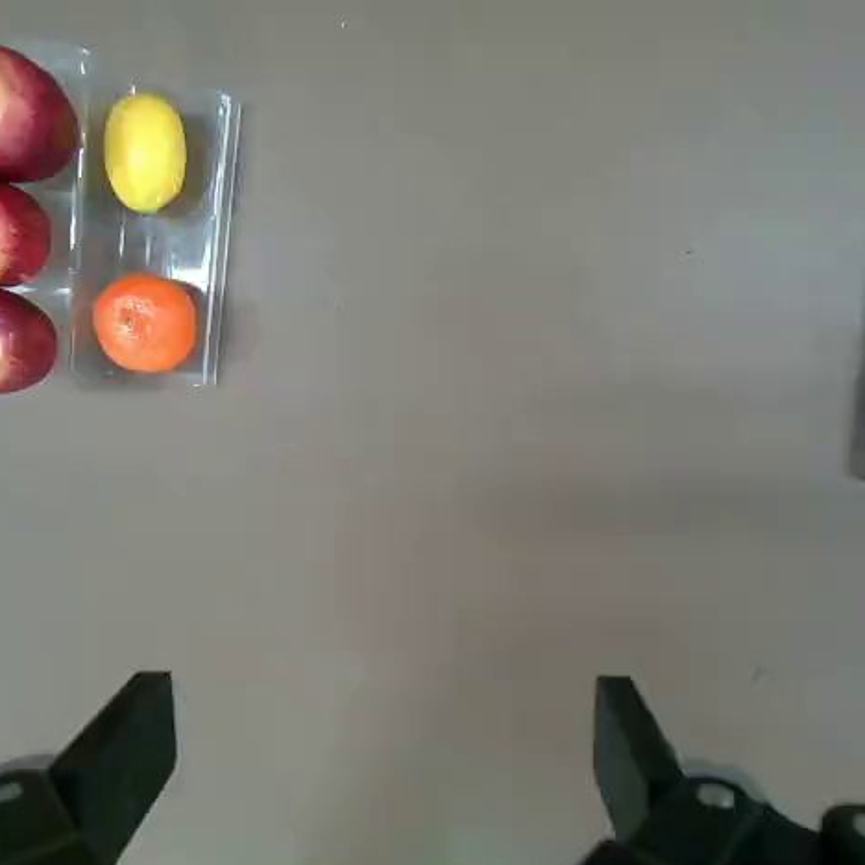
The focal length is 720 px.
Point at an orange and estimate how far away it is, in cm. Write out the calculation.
Pixel: (146, 315)
Edge pixels: (95, 323), (196, 323)
Span in the image = 196 - 95 = 101 px
Physical span ≈ 7.2 cm
Depth = focal length * physical span / span in the image = 720 * 7.2 / 101 = 51.3 cm
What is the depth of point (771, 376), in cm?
62.3
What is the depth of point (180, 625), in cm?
65.9
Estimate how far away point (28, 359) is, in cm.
47.8
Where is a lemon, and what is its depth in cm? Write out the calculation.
Pixel: (146, 134)
Edge pixels: (145, 93), (145, 211)
Span in the image = 211 - 93 = 118 px
Physical span ≈ 8.0 cm
Depth = focal length * physical span / span in the image = 720 * 8.0 / 118 = 48.8 cm
